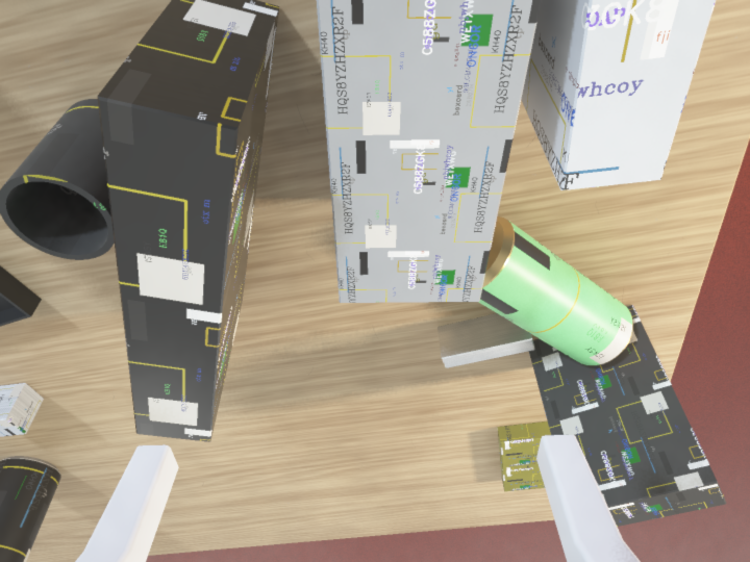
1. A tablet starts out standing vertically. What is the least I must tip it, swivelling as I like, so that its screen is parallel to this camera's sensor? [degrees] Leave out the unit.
45
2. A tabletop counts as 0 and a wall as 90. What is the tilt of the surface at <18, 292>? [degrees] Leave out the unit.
90
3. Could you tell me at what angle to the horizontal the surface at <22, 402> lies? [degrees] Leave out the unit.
89
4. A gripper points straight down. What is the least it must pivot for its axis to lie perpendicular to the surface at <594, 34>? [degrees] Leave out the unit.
0
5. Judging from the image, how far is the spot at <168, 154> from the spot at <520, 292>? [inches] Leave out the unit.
8.6
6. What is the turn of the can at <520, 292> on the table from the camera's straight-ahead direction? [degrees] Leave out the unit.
51
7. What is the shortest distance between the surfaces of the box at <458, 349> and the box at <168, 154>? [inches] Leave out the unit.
6.0
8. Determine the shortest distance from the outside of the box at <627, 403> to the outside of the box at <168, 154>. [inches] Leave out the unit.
9.2
